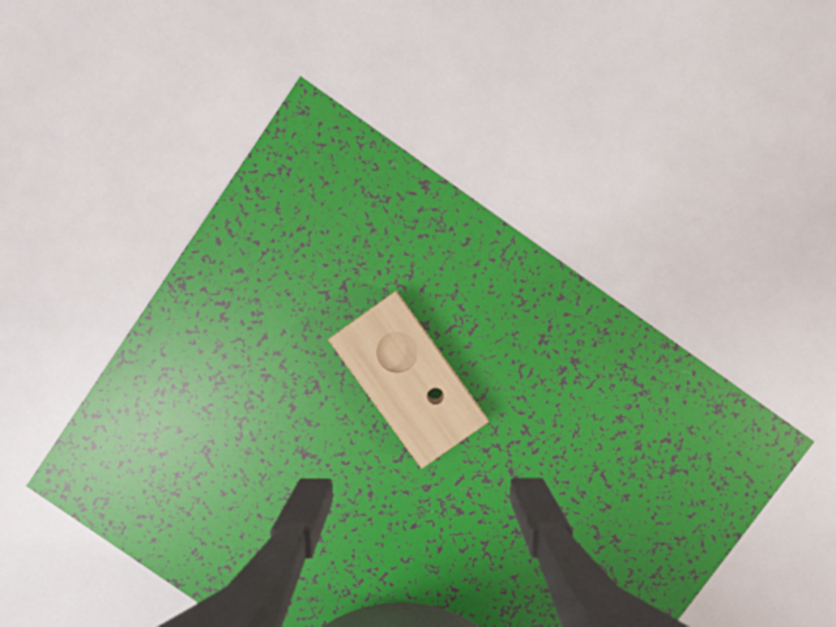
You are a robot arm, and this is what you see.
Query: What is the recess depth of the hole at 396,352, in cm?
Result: 0.4
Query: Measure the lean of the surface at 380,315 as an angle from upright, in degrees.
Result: 90
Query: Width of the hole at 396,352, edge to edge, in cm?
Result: 2.2
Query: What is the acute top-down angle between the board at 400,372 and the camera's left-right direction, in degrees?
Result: 54
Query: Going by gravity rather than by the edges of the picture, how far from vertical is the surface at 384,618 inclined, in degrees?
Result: 8
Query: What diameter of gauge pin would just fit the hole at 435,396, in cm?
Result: 1.0
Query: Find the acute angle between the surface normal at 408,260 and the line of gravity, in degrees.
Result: 0
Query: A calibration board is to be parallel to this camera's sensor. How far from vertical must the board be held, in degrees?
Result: 87
